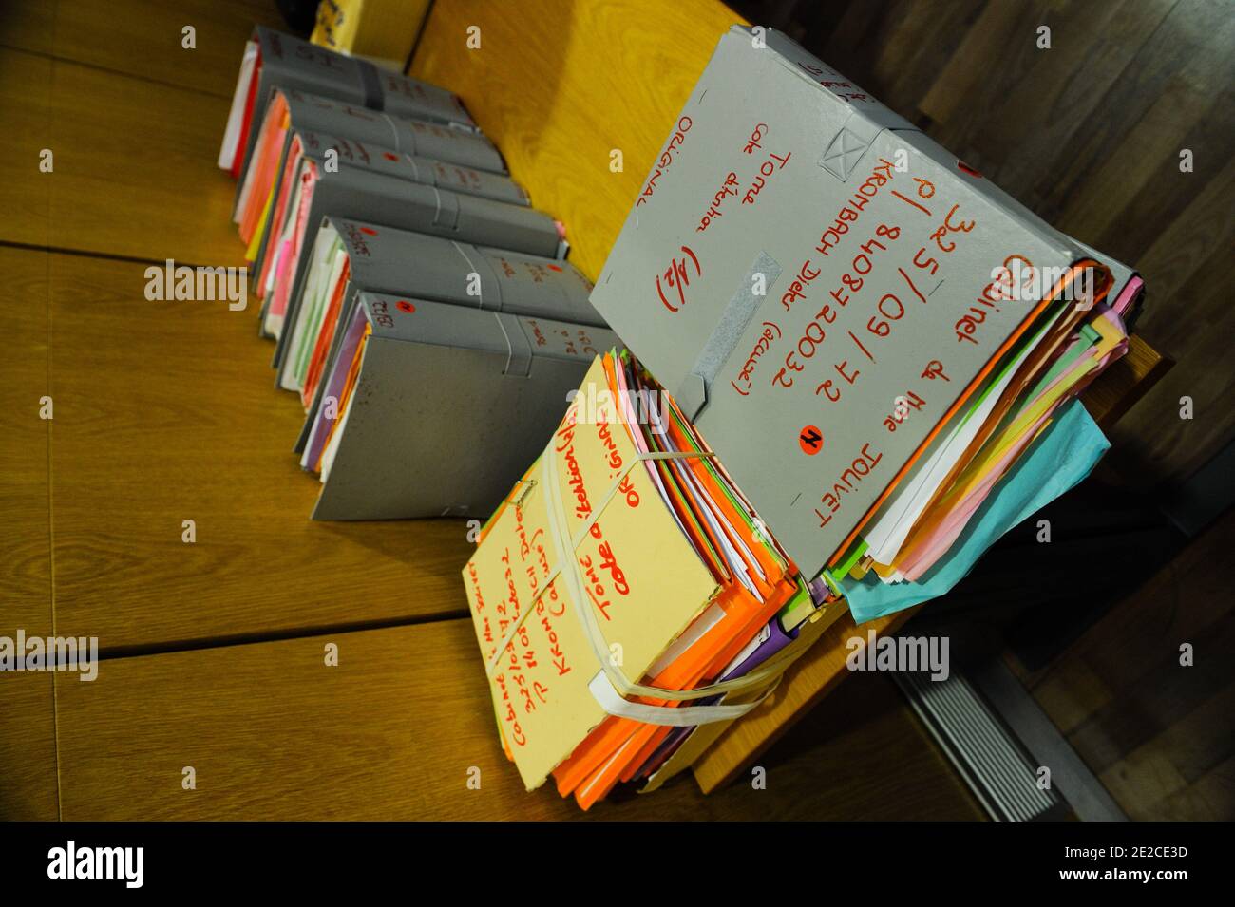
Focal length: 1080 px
Along the viewing direction, how far away is the surface at x=1083, y=93, in inches?
Answer: 46 inches
Along the viewing direction, how far away is the grey archive box file @ x=818, y=285, in inches?
Answer: 30 inches
Along the viewing direction, how far away is the surface at x=816, y=266, in inches?
Answer: 30 inches
Along the viewing direction, how far away is the surface at x=19, y=330, in inches?
Answer: 44 inches
Along the viewing direction, how far away is the surface at x=540, y=575, in inches?
Answer: 38 inches
